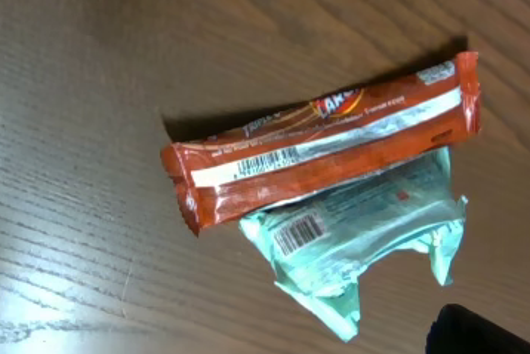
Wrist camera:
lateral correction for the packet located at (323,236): Right.
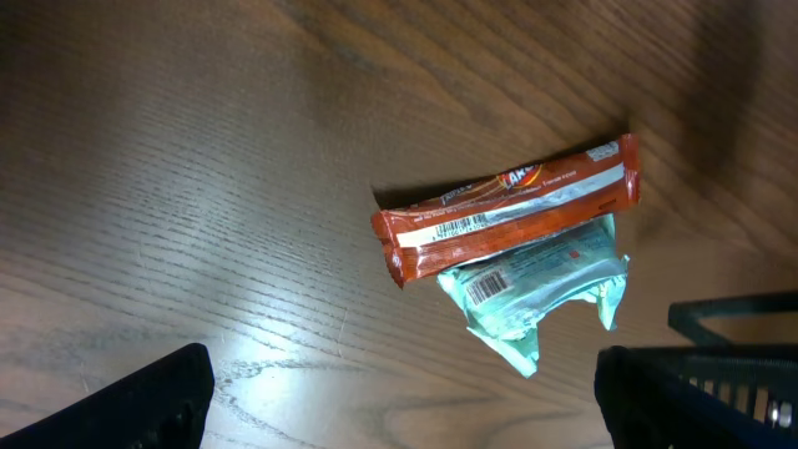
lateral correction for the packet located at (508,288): Right.
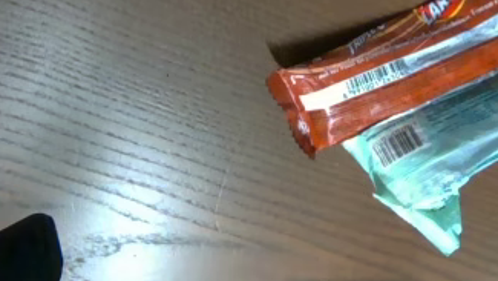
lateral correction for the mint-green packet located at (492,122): Right.
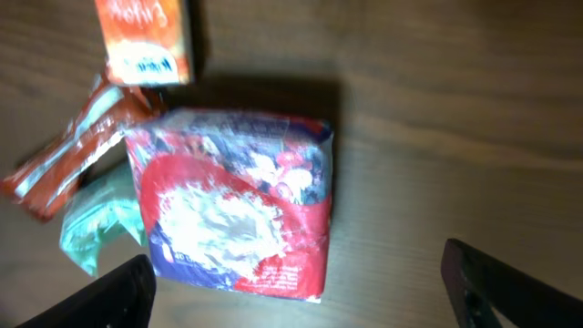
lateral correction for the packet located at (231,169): Left.
